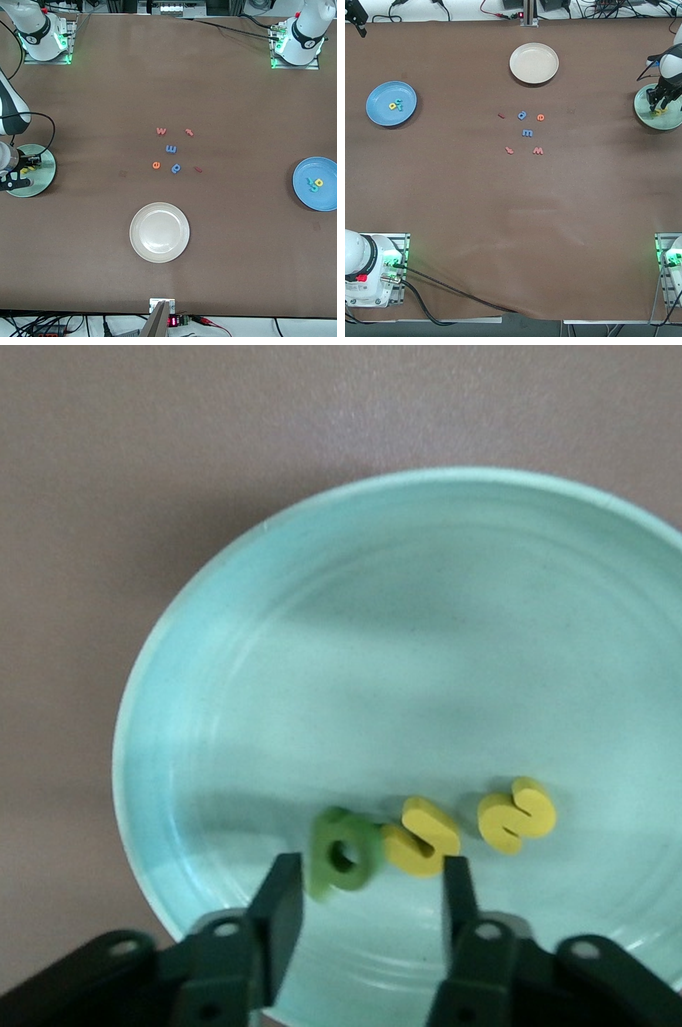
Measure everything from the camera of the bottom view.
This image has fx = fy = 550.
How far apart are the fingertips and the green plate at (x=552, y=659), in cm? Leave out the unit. 8.6
